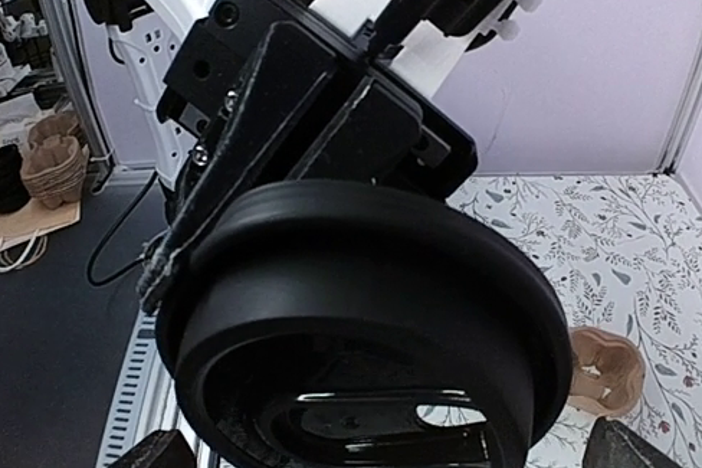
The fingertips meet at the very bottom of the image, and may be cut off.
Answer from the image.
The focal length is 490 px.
In its own camera frame, must the tool tip rise or drop to point straight at the lid @ <363, 340>?
Answer:
up
how far left or right do the fingers have to go to be in line with the lid @ <363, 340>
(Unit: mm) Number only. Positive means right.
Answer:
-4
From this vantage point, how far off is the lid @ <363, 340> in mm? Number only.
Answer:
75
